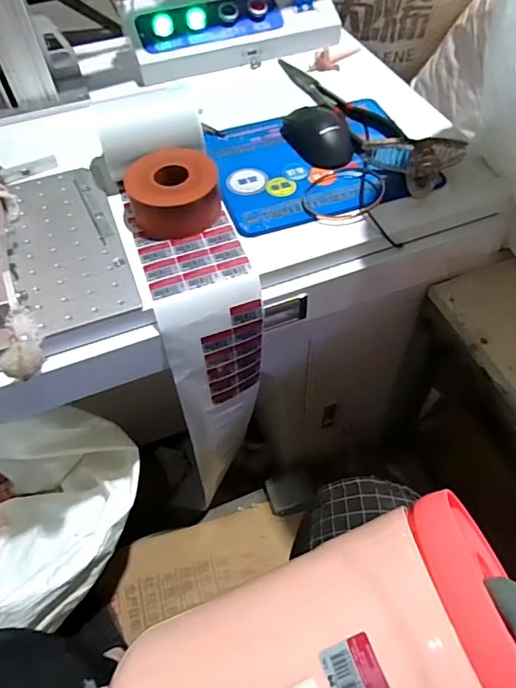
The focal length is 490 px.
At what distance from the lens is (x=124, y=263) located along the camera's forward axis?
1.685 feet

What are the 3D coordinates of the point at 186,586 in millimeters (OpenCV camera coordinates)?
(-120, 407, 827)

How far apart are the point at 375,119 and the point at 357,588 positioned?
58.7 cm

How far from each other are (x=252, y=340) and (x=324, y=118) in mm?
282

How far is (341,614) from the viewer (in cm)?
23.9

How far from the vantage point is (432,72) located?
3.116 ft

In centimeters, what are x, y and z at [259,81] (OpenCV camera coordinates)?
(0.2, -37.9, 71.9)

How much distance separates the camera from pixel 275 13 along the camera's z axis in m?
0.753

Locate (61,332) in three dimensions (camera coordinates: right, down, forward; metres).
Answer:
(-0.182, -0.011, 0.464)

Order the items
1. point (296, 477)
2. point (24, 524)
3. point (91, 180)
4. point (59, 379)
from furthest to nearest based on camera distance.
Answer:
point (296, 477) > point (24, 524) > point (91, 180) > point (59, 379)

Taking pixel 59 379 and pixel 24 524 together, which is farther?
pixel 24 524

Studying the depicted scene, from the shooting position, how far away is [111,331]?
48.0 cm

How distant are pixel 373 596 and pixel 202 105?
0.647 meters

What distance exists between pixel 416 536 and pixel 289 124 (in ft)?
1.782

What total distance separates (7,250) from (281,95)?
1.393 feet

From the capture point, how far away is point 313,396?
0.751 meters

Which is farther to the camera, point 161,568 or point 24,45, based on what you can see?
point 161,568

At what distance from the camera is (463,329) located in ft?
1.968

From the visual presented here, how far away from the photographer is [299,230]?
54.0cm

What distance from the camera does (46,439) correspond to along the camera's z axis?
2.407ft

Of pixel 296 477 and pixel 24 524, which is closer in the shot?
pixel 24 524

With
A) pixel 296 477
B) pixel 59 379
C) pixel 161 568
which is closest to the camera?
pixel 59 379

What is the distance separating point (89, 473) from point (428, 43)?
103.8cm
